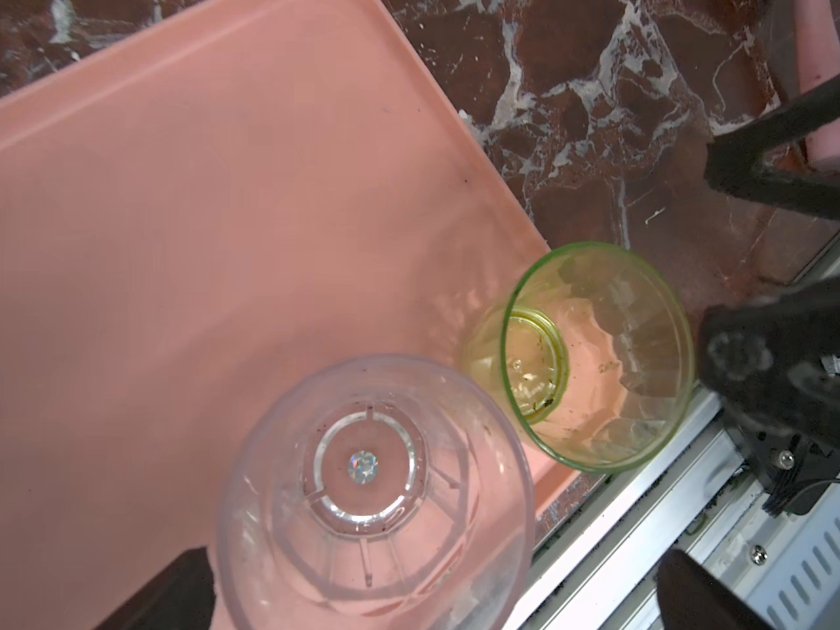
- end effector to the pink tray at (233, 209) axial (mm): 145
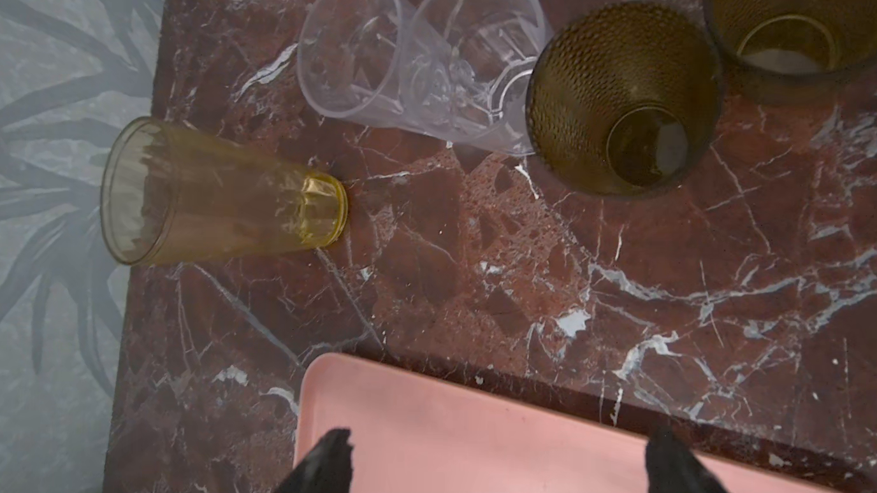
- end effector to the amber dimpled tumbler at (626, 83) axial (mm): 181
